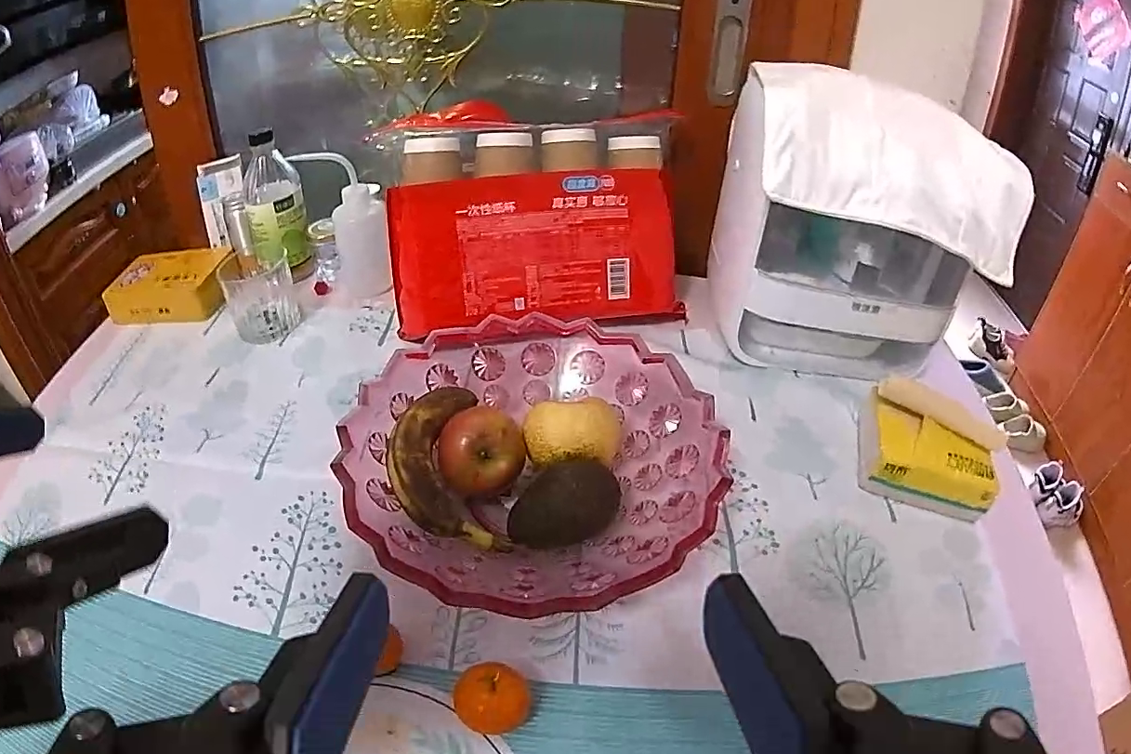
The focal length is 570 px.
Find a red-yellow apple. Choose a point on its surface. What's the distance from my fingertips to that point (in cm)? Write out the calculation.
Where the fingertips would meet: pixel (550, 587), depth ≈ 12.9 cm
Red-yellow apple: pixel (479, 452), depth ≈ 39.6 cm
Forward = object depth - fingertip depth = 39.6 - 12.9 = 26.7 cm
Right of the fingertips ≈ -4.8 cm
Down from the fingertips ≈ -2.2 cm
Distance = √(forward² + right² + down²) = √(26.7² + (-4.8)² + (-2.2)²) = 27.2 cm
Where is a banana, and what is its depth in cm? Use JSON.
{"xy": [432, 507], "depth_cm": 37.1}
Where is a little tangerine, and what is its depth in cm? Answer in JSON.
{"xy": [489, 695], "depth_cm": 29.7}
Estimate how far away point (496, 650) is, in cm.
35.2
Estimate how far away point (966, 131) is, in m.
0.361
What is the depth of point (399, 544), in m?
0.345
